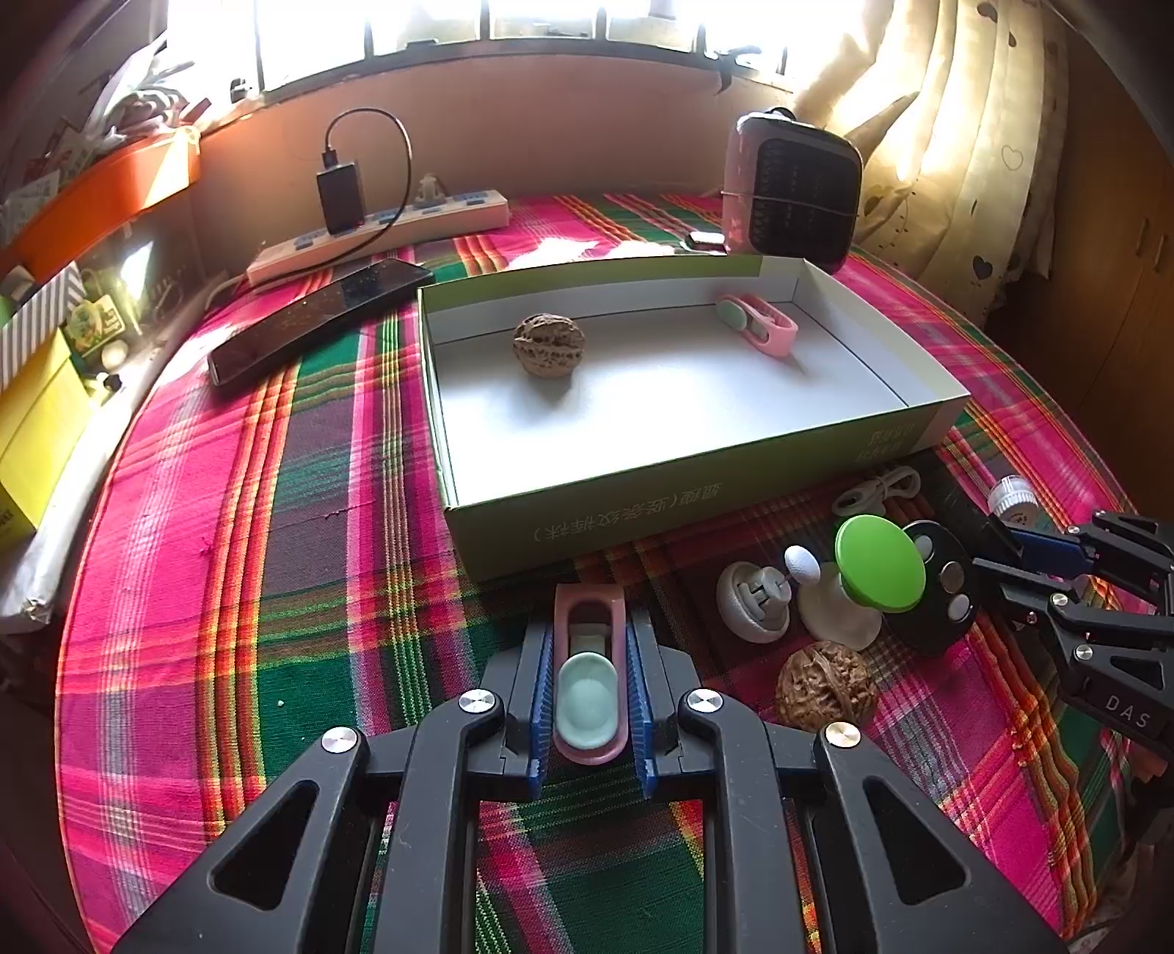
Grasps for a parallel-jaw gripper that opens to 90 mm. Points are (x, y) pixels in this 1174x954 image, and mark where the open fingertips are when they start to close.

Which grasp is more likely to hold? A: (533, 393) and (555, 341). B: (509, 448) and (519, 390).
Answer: A

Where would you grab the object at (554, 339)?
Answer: [[473, 357], [634, 365]]

